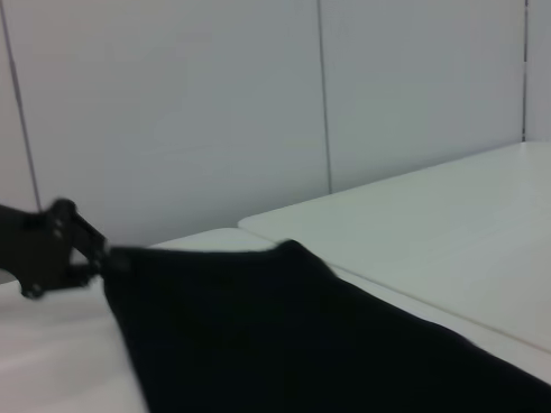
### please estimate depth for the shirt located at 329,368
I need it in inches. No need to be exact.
19 in.

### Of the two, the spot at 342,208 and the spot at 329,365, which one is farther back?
The spot at 342,208.

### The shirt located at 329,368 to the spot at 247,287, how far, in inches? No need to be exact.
7 in.

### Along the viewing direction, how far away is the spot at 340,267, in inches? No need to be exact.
26 in.

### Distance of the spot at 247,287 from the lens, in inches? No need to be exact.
25 in.

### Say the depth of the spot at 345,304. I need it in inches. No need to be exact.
23 in.

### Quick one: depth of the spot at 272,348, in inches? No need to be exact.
20 in.

